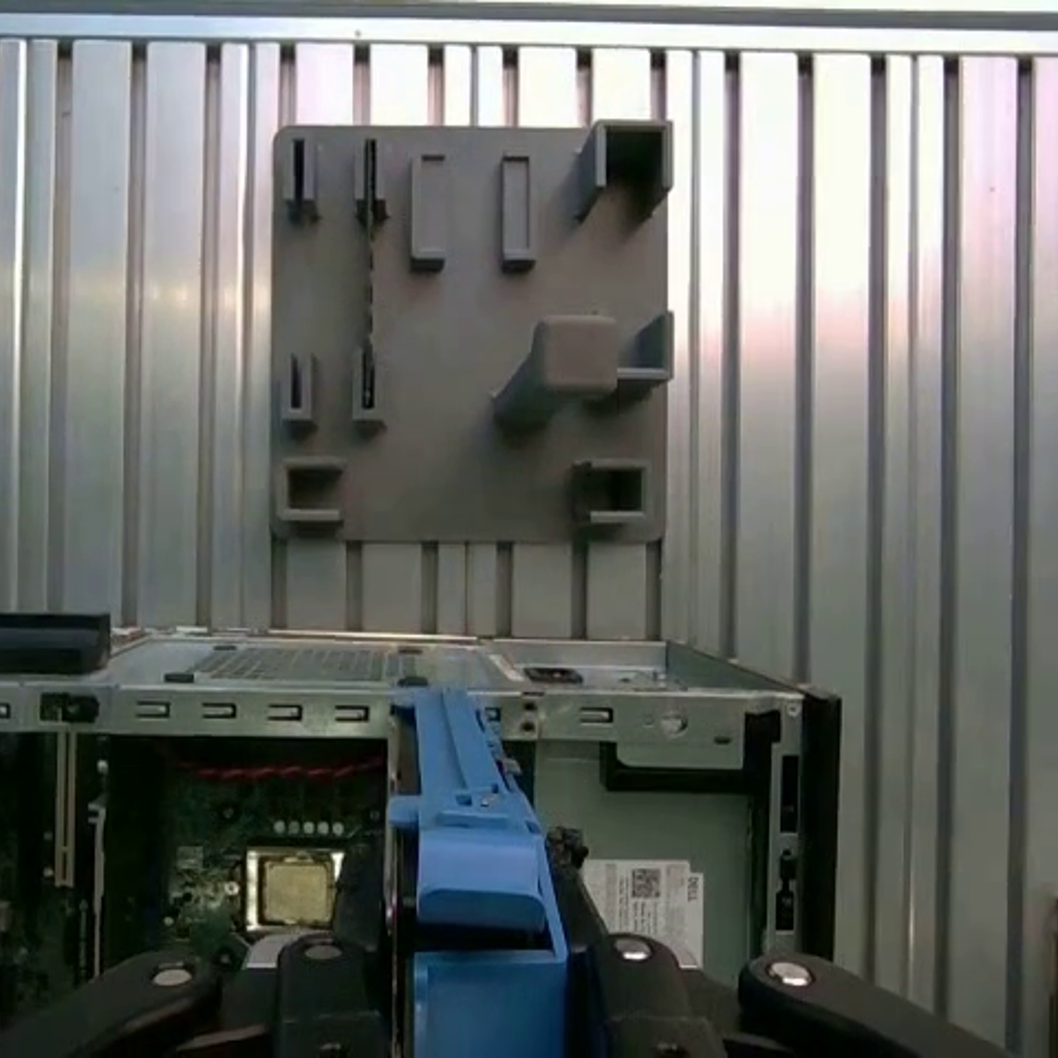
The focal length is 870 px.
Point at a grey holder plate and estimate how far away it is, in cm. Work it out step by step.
Position in the image: (472, 320)
Opposite edges: (472, 128), (472, 538)
Apparent size = 538 - 128 = 410 px
Real size ≈ 21.3 cm
Distance = focal length · real size / apparent size = 870 · 21.3 / 410 = 45.2 cm
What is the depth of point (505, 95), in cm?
46.4
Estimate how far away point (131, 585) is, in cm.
45.8
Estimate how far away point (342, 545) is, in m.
0.46
